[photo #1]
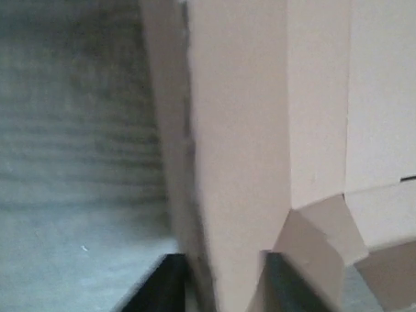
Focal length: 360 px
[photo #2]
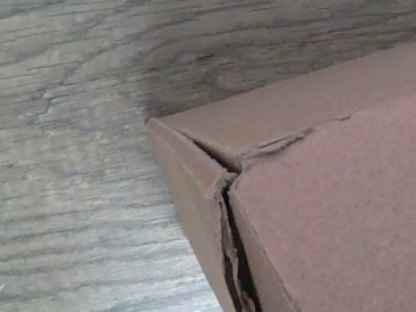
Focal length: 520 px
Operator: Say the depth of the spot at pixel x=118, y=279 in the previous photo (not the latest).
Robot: Its depth is about 24.8 centimetres.
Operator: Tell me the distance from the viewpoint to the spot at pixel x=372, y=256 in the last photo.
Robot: Estimated at 8.8 centimetres.
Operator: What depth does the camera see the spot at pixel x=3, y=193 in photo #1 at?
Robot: 21.2 centimetres.
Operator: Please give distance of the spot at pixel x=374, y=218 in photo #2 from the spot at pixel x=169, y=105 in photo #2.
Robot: About 17.9 centimetres, straight-line.
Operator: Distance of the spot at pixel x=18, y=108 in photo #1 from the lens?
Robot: Estimated at 21.0 centimetres.
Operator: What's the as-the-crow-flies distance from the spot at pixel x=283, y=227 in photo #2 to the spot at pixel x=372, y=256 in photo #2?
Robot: Straight line: 1.7 centimetres.
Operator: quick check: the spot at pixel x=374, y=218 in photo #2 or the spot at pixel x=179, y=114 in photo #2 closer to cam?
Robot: the spot at pixel x=374, y=218 in photo #2
